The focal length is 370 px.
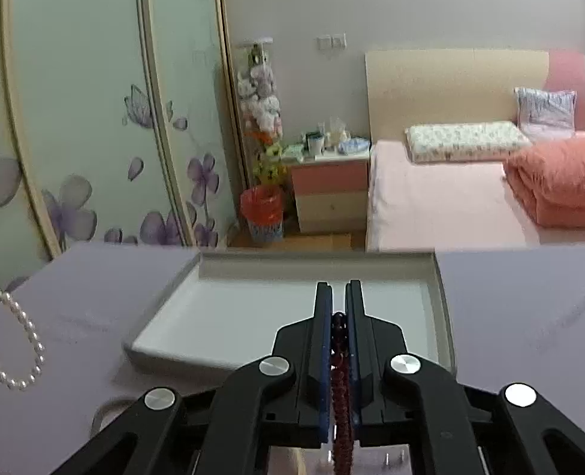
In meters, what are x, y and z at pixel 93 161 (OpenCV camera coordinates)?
(-0.748, -0.260, 1.217)

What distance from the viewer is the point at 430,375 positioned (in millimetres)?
71

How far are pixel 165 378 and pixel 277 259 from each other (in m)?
0.22

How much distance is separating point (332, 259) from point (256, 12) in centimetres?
216.9

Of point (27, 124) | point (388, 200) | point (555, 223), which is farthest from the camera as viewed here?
point (388, 200)

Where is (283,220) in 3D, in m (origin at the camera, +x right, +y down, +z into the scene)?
(-0.059, -0.110, 2.362)

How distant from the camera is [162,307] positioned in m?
0.45

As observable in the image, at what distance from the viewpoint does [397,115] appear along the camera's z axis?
208.5cm

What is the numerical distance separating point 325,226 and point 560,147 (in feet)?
4.64

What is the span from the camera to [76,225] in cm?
114.0

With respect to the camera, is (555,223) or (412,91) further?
(412,91)

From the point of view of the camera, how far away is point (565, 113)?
167.5cm

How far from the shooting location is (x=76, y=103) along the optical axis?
109.5 cm

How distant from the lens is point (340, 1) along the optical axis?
6.279 ft

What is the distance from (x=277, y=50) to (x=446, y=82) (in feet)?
3.56

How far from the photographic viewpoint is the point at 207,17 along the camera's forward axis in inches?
76.02

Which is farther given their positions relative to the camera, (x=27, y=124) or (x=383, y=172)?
(x=383, y=172)

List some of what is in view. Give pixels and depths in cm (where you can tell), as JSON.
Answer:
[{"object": "dark bead necklace", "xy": [340, 439]}, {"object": "pink-sheeted bed", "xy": [459, 194], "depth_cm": 139.1}, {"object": "flower-printed sliding wardrobe", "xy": [69, 80], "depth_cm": 104.4}, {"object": "nightstand", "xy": [331, 194], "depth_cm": 212.1}]
